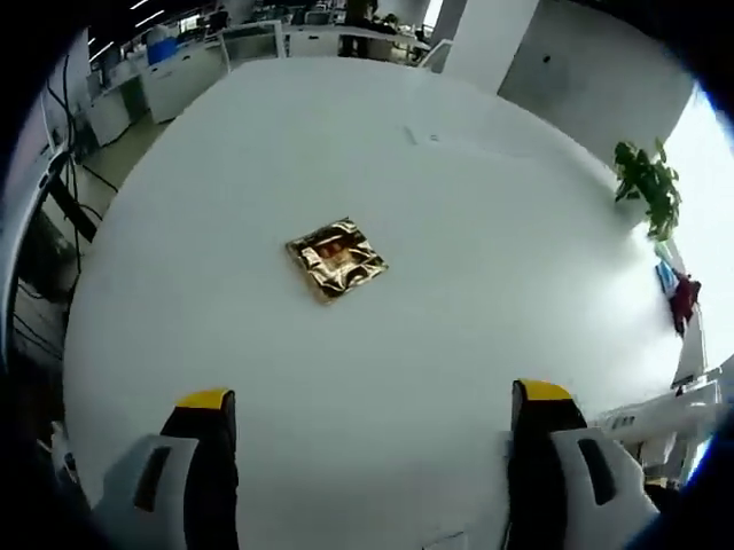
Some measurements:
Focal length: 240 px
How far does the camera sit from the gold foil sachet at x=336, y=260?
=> Approximately 19.7 cm.
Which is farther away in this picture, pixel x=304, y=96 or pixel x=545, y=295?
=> Pixel x=304, y=96.
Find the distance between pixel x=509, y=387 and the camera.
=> Approximately 16.8 cm.
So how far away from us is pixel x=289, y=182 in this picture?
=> Approximately 23.5 cm.
